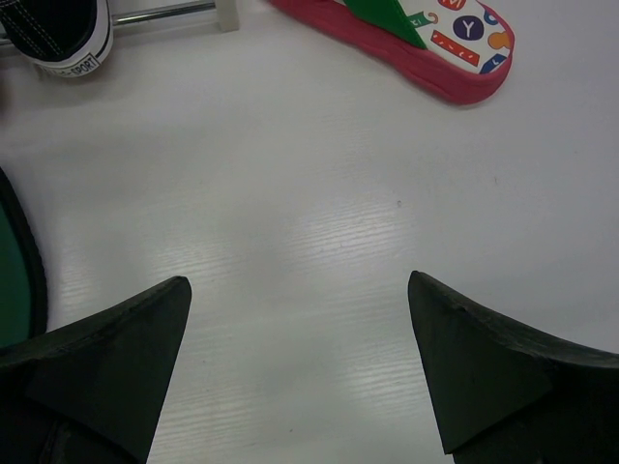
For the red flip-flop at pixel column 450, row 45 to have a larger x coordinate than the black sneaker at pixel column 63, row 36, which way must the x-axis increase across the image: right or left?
Right.
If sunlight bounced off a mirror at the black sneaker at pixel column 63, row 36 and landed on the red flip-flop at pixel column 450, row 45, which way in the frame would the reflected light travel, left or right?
Right.
